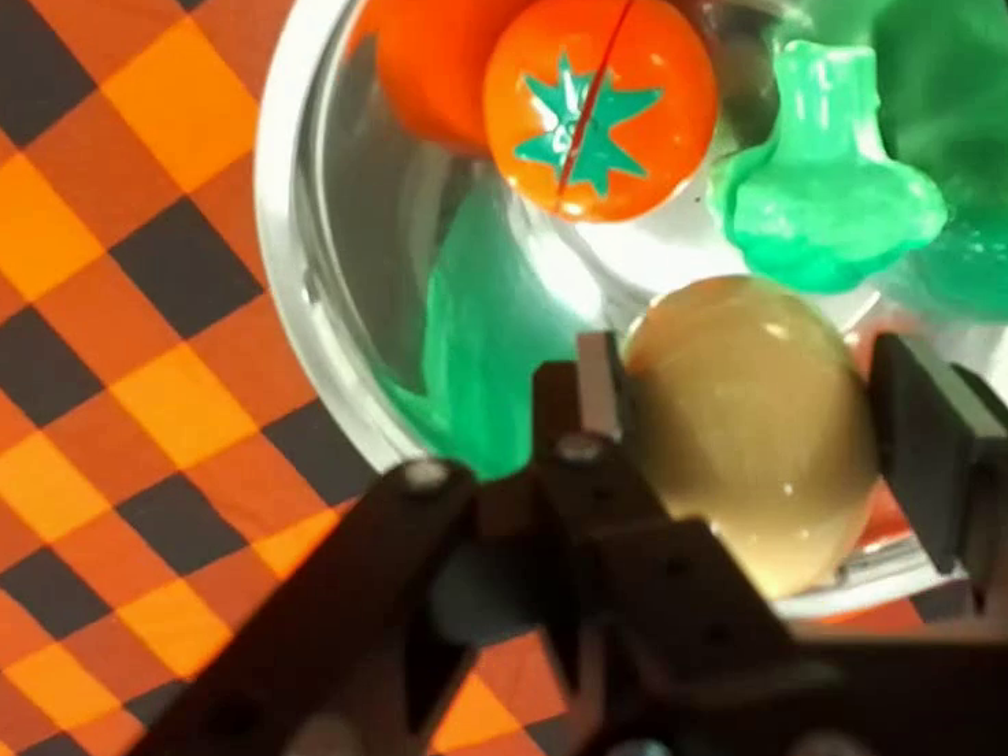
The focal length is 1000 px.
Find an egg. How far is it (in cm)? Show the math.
Pixel: (755, 426)
Edge pixels: (640, 318), (865, 520)
Apparent size = √((865 − 640)² + (520 − 318)²) = 302 px
Actual size ≈ 4.8 cm
Distance from the camera = focal length × actual size / apparent size = 1000 × 4.8 / 302 = 15.9 cm
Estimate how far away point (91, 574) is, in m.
0.41
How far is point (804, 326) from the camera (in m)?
0.16
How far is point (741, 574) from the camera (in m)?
0.10
